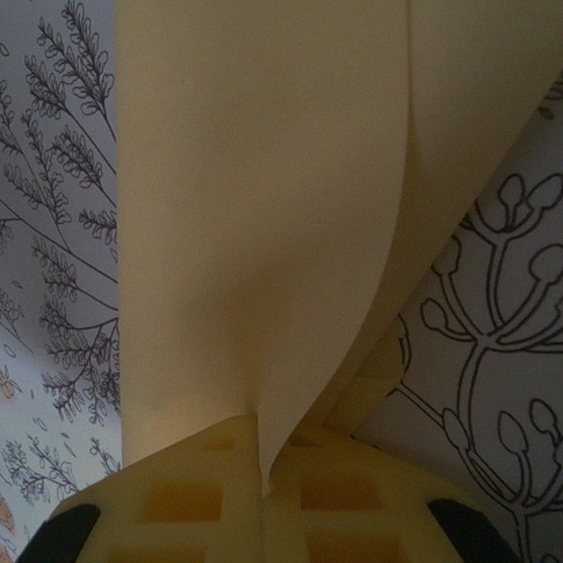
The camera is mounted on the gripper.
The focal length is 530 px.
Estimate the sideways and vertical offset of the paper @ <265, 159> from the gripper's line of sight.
0.0 inches to the right and 2.0 inches up
